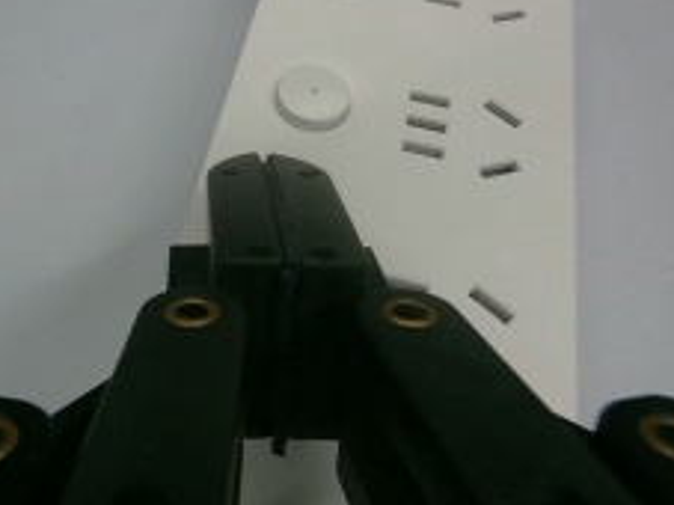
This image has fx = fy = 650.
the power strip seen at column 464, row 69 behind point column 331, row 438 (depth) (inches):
2.0
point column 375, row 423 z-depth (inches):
2.9
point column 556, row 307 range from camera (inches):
4.5
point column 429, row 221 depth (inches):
4.6
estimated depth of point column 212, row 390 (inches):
2.4
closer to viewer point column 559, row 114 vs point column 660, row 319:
point column 559, row 114
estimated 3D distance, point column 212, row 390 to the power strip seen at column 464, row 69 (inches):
3.9
